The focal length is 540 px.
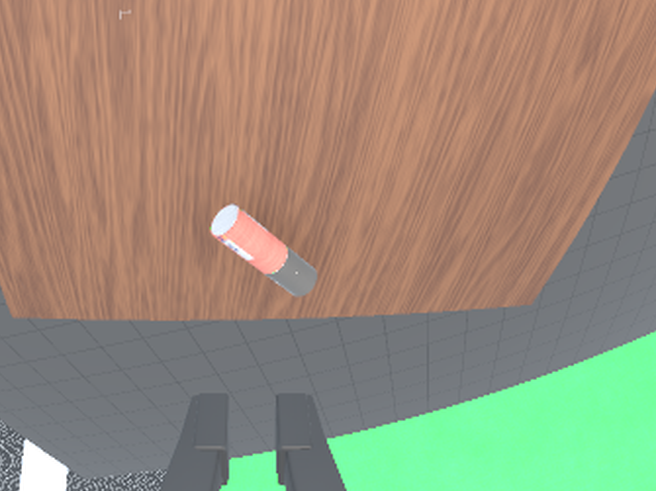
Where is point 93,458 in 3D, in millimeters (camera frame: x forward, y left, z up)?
(343, 165, -157)

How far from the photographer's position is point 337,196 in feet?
0.678

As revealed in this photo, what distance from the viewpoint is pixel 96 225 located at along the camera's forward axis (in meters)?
0.193

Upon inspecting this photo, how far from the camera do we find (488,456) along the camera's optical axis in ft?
2.041

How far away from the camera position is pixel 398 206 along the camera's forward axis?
0.217 meters

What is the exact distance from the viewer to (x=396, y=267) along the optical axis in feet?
0.803

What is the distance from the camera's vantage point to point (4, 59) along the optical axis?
13.7cm

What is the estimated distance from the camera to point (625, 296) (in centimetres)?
32.0

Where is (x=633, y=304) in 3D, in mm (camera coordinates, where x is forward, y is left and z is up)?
(331, -210, -42)

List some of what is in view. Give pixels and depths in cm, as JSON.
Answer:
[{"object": "battery", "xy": [263, 251], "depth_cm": 20.1}]

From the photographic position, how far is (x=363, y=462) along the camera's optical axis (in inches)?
25.46
